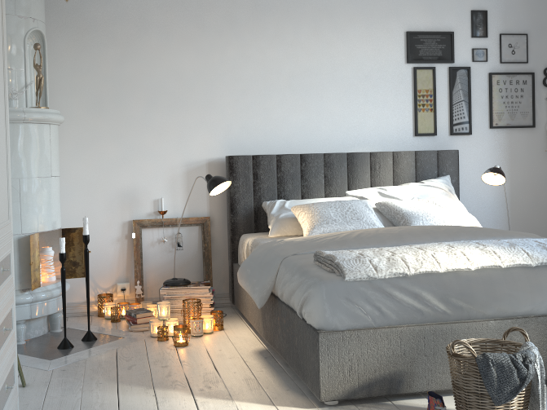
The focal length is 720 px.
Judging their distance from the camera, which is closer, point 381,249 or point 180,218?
point 381,249

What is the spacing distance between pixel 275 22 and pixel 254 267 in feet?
6.55

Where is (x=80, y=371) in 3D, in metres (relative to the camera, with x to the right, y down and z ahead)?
(-0.95, 0.82, 3.56)

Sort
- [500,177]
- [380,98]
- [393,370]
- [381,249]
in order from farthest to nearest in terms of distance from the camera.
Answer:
[380,98], [500,177], [381,249], [393,370]

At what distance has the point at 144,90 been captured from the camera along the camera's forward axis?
487cm

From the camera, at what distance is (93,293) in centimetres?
487

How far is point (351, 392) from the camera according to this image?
2.97 meters

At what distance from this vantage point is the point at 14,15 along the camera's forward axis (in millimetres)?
4019

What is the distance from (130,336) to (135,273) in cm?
70

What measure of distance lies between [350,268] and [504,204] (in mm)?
2899

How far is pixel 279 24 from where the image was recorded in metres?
5.04

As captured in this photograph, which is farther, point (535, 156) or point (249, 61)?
point (535, 156)

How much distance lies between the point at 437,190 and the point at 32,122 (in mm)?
2682

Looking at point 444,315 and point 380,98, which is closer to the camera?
point 444,315

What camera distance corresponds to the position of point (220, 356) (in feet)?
12.4

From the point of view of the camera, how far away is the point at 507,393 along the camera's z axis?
8.41 feet

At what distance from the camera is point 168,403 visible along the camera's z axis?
3055mm

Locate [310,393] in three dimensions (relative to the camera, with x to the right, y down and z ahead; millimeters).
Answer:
(157, 814, 3173)

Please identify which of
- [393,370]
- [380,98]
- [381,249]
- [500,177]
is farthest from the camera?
[380,98]

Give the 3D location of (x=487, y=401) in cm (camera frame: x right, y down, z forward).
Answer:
(76, 70, 263)

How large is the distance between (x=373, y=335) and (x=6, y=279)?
4.77 ft

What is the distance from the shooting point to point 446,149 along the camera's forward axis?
5.37 metres

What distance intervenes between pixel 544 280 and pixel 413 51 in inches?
102
